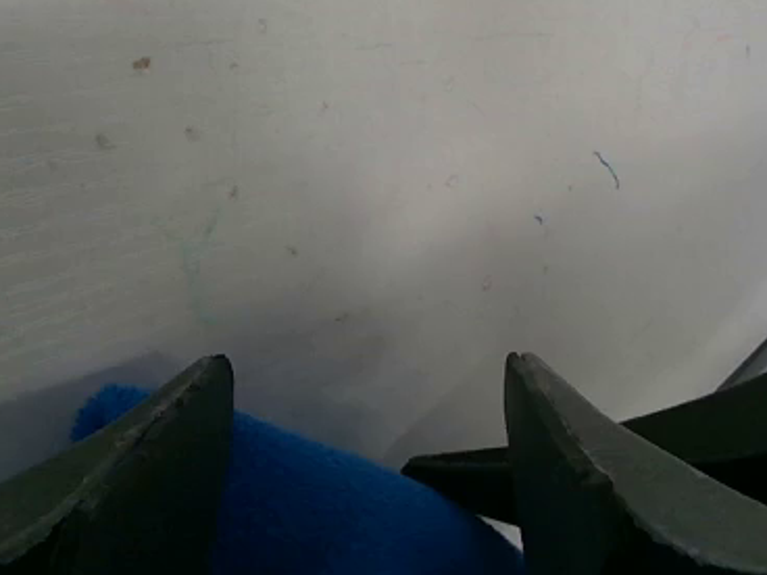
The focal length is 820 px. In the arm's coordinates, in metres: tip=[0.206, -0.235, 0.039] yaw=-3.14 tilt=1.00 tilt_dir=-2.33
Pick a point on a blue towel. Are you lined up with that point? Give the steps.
Blue towel: pixel (347, 567)
Spot straight below the gripper: (255, 327)
Error right in the picture ≈ 0.001 m
Error up in the picture ≈ -0.044 m
Picture right, in the arm's axes = (cos(yaw), sin(yaw)) = (cos(-3.14), sin(-3.14)) = (-1.000, -0.002)
Picture up, in the arm's axes = (-sin(yaw), cos(yaw)) = (0.002, -1.000)
Move = error right · picture right + error up · picture up = 0.001 · (-1.000, -0.002) + (-0.044) · (0.002, -1.000) = (-0.001, 0.044) m
Target = tip + move = (0.206, -0.235) + (-0.001, 0.044) = (0.205, -0.191) m
Length of the move = √((-0.001)² + 0.044²) = 0.044 m
Lined up (within 0.02 m)? 0.044 ≥ 0.02, so no
